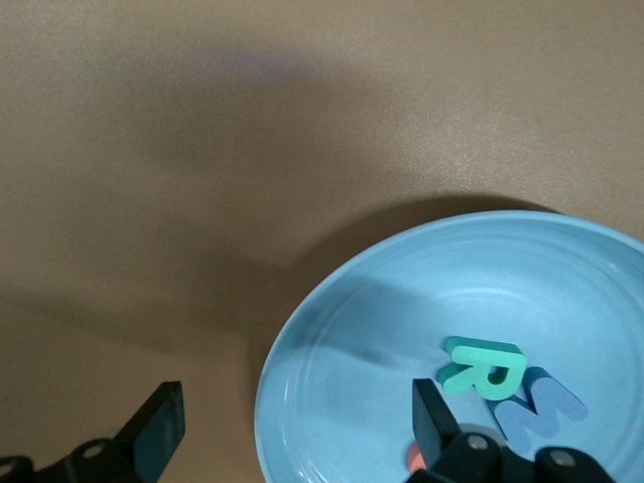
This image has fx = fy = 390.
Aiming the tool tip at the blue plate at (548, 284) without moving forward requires 11 cm right and 4 cm up.
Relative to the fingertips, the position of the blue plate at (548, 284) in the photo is higher.
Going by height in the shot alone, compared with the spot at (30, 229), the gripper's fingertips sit lower.
